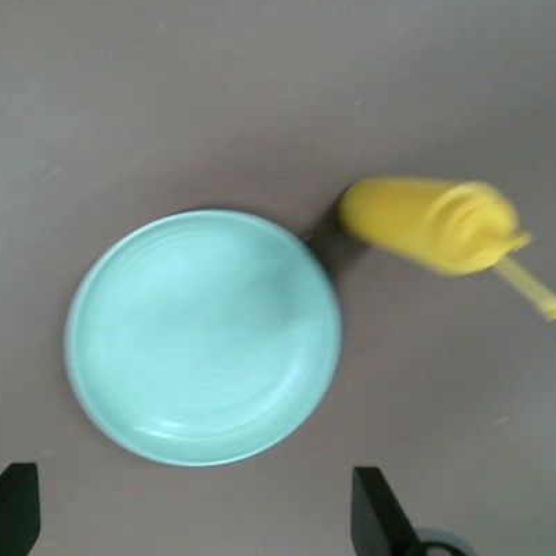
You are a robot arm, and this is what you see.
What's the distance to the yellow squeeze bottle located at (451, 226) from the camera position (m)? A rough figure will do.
About 0.27 m from the camera.
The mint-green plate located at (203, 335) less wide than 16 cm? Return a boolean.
False
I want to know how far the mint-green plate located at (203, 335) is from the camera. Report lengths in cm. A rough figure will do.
Depth: 41 cm.
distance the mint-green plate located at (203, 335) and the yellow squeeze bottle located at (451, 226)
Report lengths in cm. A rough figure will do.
Best guess: 21 cm.
